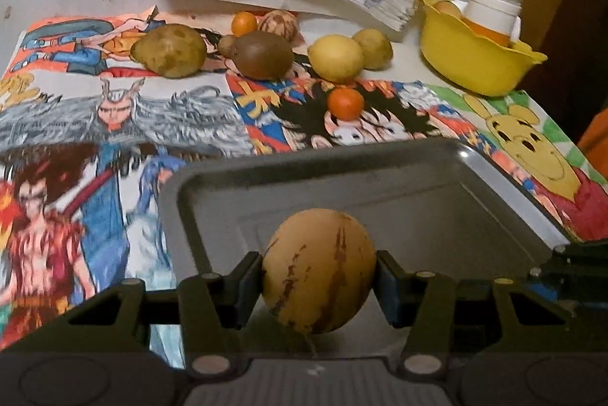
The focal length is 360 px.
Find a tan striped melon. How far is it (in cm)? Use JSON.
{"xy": [320, 255], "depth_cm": 13.4}
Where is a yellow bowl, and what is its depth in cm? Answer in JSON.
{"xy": [487, 68], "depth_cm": 45.4}
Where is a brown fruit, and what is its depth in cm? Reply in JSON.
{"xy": [260, 55], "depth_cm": 33.6}
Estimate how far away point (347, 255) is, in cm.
13.6
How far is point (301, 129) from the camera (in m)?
0.315
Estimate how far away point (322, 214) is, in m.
0.148
